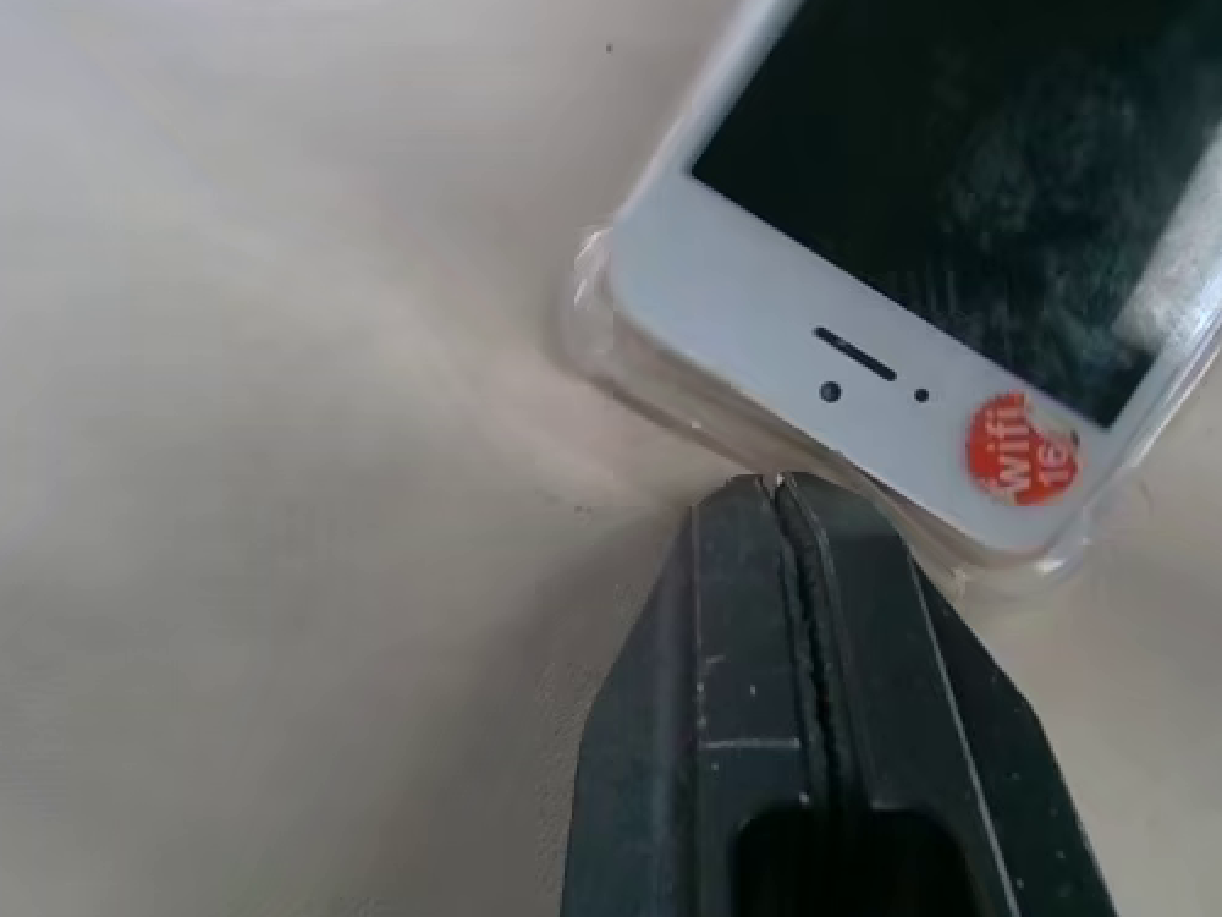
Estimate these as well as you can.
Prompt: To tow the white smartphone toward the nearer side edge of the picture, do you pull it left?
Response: No

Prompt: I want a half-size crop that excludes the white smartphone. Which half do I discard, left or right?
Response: Right

